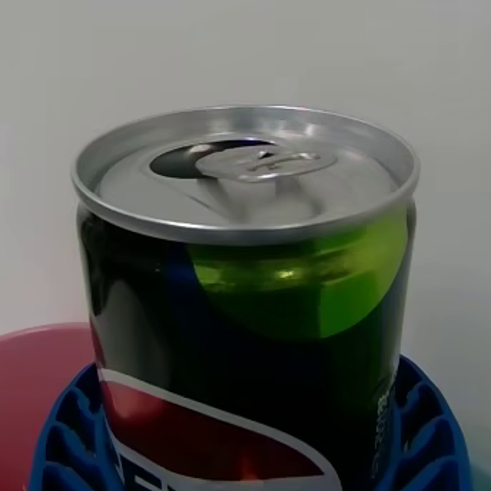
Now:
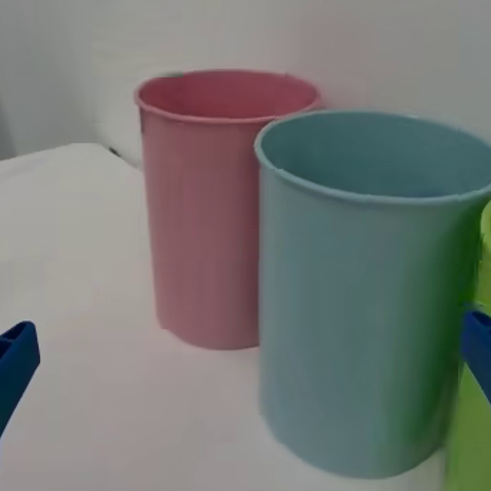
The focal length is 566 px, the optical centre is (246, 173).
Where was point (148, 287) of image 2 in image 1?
out of view
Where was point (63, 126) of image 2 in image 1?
out of view
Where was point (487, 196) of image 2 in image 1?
out of view
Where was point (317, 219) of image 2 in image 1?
out of view
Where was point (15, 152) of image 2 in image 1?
out of view
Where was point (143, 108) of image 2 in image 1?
out of view
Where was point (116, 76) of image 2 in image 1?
out of view
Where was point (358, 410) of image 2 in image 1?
out of view
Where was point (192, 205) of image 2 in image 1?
out of view
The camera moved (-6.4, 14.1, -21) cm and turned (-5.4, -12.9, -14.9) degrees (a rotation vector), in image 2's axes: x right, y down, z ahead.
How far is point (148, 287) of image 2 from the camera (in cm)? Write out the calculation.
In image 1: out of view, so can't triangulate
Depth by eye ≈ 59.9 cm
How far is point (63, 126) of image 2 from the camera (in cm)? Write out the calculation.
In image 1: out of view, so can't triangulate
Depth by eye ≈ 112.6 cm
